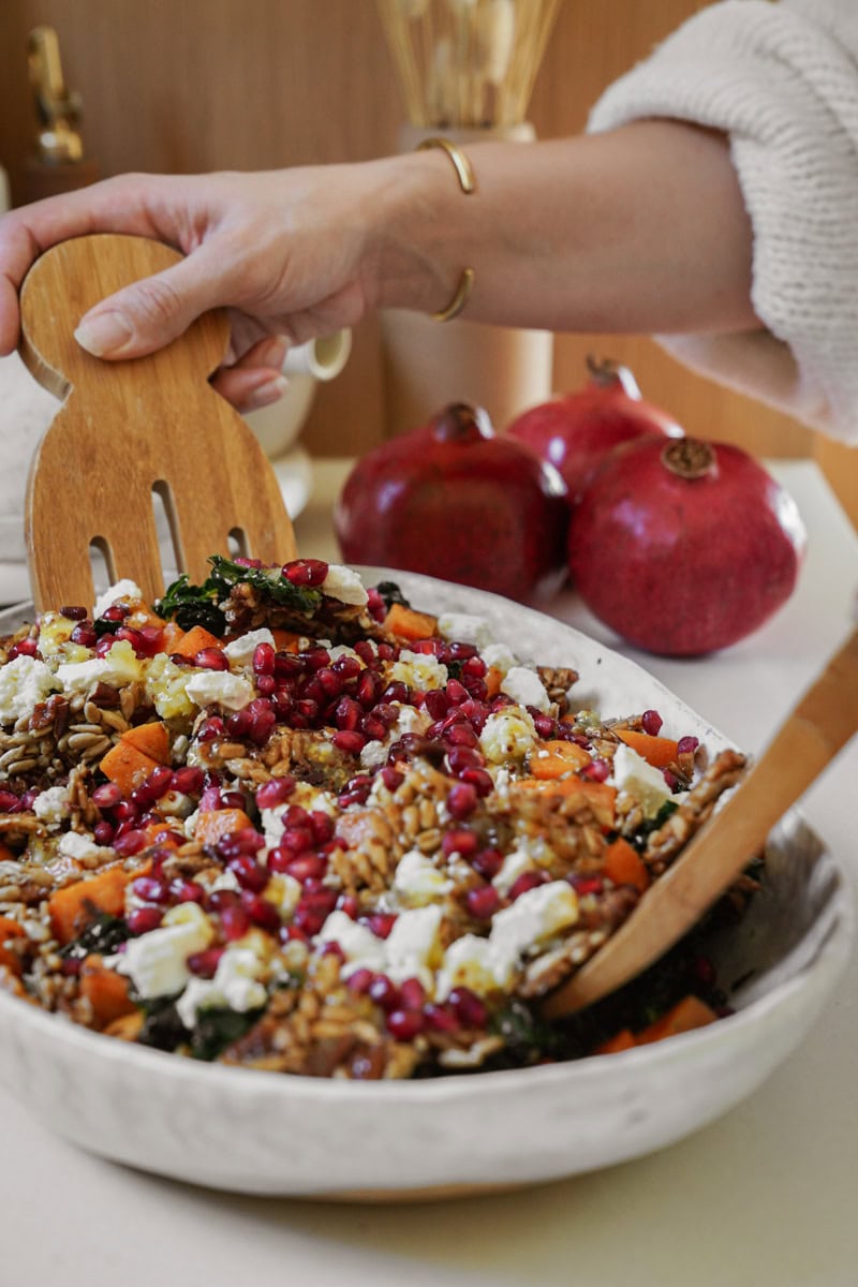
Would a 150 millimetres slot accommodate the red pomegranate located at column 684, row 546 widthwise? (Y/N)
Y
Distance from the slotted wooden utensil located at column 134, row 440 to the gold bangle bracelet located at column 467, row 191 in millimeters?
171
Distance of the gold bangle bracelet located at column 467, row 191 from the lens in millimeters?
739
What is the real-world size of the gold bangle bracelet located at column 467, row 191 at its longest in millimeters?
67
